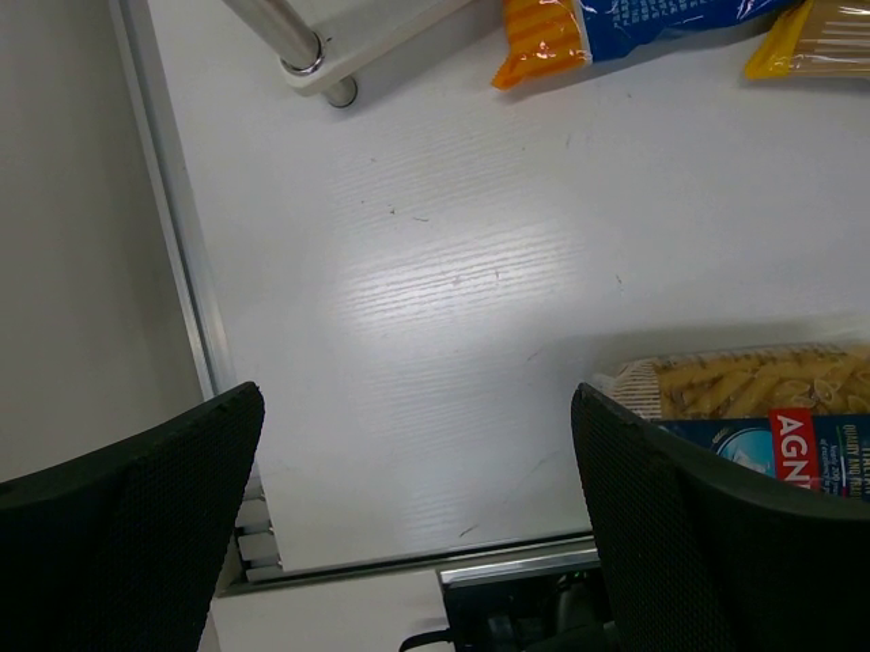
Quick check: is the thin metal leg at x=273, y=19 to the left of the end effector? Yes
In comparison with the long yellow spaghetti pack at x=820, y=40, is the thin metal leg at x=273, y=19 positioned left or right in the photo? left
Would 9.9 centimetres of travel straight ahead put the fingertips further forward than the thin metal leg at x=273, y=19? No
